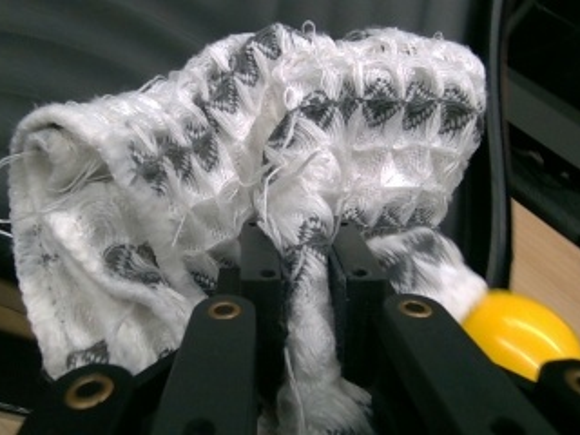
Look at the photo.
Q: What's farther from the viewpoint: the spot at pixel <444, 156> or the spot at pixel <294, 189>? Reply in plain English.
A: It's the spot at pixel <444, 156>.
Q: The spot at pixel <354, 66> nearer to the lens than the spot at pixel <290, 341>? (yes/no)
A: No
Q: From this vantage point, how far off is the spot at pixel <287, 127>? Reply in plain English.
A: I'd say 100 mm.
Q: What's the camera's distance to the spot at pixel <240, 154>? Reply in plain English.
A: About 107 mm.
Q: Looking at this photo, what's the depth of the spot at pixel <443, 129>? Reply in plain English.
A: Around 121 mm.
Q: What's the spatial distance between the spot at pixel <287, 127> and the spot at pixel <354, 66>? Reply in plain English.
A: Approximately 27 mm.
